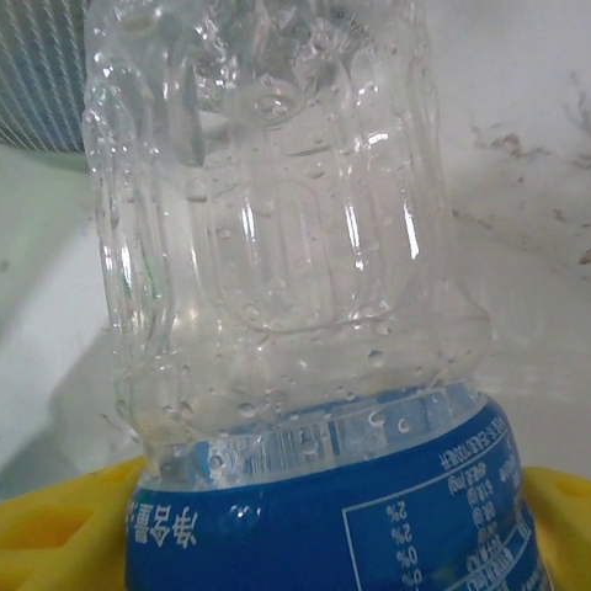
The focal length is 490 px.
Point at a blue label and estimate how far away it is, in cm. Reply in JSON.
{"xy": [432, 516], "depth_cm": 6.2}
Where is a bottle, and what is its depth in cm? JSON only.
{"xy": [329, 452], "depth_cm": 6.3}
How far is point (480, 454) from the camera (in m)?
0.07
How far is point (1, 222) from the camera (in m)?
0.18
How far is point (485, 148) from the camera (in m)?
0.15
